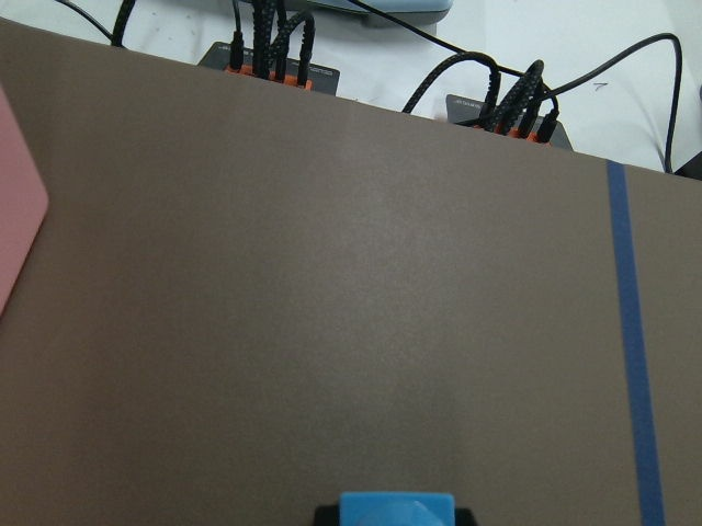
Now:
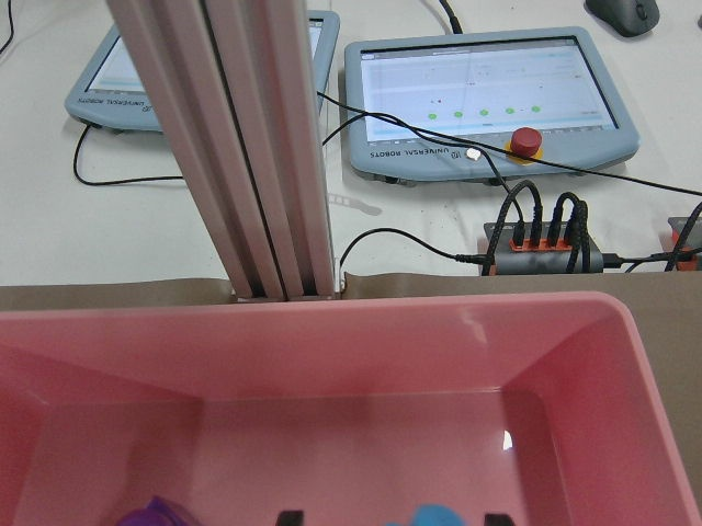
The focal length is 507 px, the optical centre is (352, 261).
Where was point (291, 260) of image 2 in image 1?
out of view
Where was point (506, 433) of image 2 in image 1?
out of view
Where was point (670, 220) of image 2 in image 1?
[448, 98]
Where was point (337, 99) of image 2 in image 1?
out of view
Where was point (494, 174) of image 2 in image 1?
out of view
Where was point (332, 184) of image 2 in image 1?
out of view
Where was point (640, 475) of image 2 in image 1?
out of view
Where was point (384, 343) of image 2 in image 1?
out of view
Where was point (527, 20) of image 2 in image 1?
out of view
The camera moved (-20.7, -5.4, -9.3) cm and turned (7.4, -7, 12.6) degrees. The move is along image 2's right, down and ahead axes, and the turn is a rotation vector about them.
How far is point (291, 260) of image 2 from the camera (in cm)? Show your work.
In image 1: out of view, so can't triangulate
Estimated depth ~ 28.6 cm
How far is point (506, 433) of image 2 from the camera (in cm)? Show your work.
In image 1: out of view, so can't triangulate
Estimated depth ~ 29.2 cm
